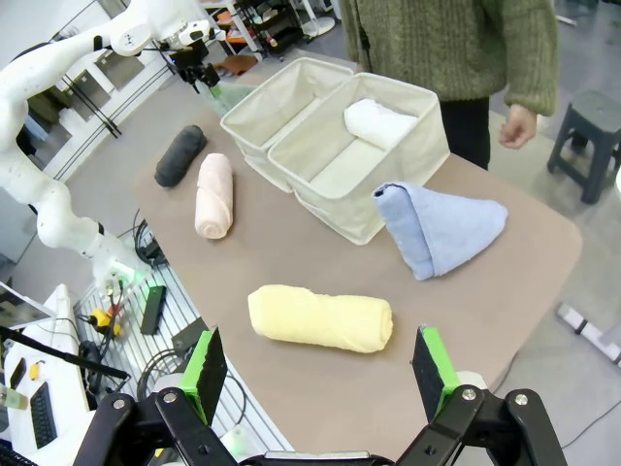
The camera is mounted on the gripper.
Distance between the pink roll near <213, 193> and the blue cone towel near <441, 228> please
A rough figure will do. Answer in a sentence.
It comes to 505 mm.
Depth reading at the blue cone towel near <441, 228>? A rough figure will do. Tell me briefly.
482 mm, roughly.
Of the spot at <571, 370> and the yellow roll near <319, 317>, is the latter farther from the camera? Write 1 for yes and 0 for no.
0
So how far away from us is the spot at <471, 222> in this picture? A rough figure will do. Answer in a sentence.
The spot at <471, 222> sits about 499 mm away.
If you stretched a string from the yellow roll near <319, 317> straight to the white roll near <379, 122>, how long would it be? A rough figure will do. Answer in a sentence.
I'd say 406 mm.
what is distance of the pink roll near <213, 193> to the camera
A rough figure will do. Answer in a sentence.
The depth is 768 mm.
